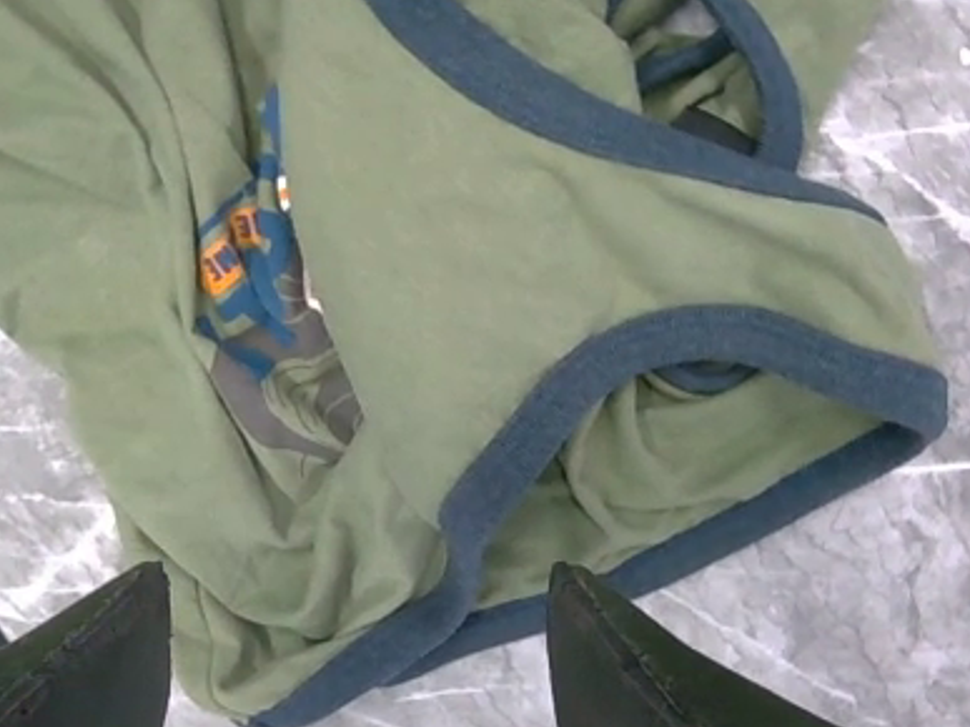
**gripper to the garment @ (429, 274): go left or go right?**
Right.

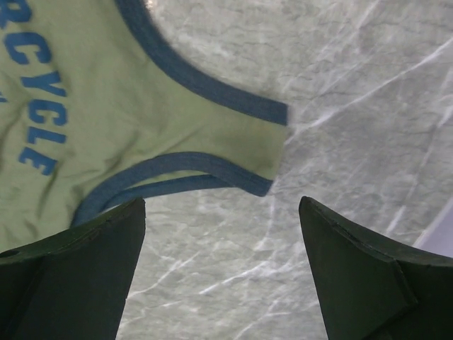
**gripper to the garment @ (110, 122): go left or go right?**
Left.

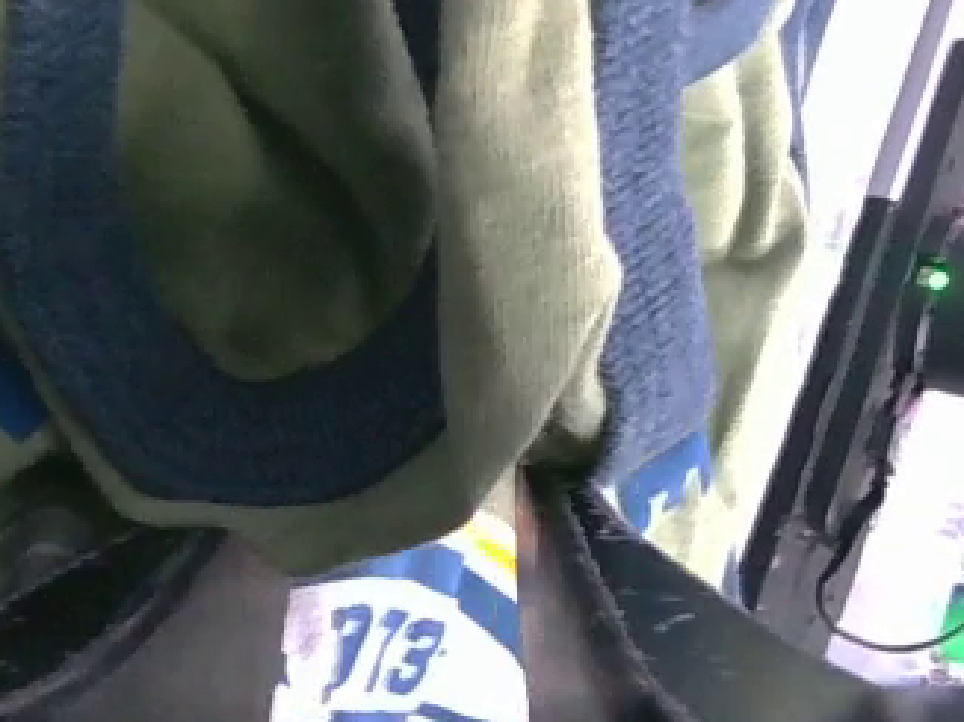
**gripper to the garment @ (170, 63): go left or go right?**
Left.

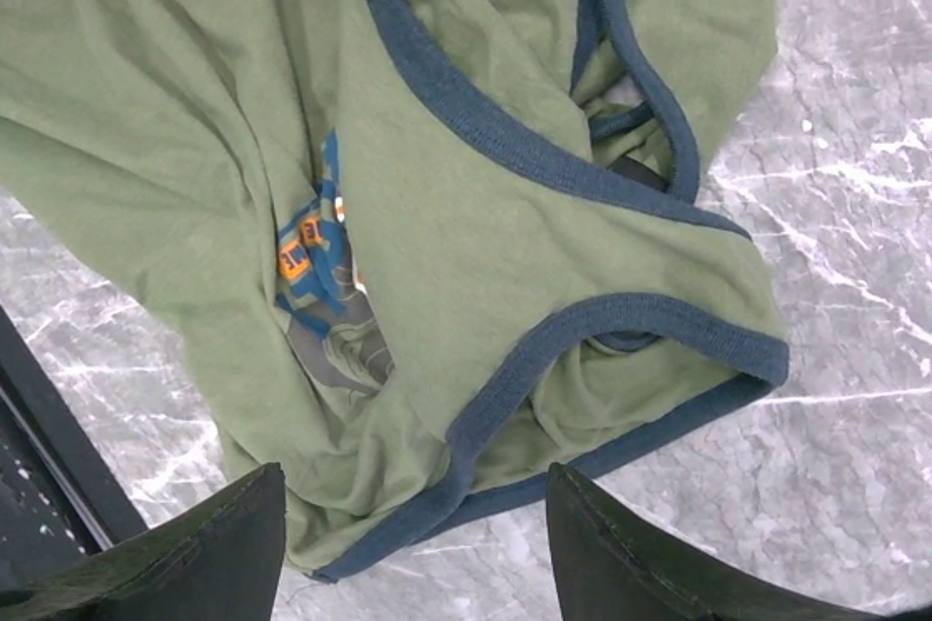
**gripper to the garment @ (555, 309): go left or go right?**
Right.

